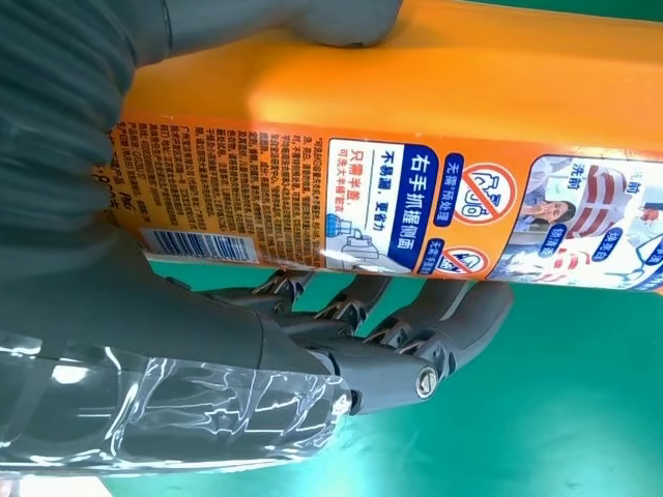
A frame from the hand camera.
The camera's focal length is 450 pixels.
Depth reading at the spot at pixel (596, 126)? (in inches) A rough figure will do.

5

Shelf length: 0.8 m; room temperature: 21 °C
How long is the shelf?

0.8 m

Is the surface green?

Yes, it's green.

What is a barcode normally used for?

Scanning to identify a product

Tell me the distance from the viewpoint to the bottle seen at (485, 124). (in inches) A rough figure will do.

5

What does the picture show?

A dark grey robotic hand is beside an orange container with Chinese text on its label, over a shiny green surface.

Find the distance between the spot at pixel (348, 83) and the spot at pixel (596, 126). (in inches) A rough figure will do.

3

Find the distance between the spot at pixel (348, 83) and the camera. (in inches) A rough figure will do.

5

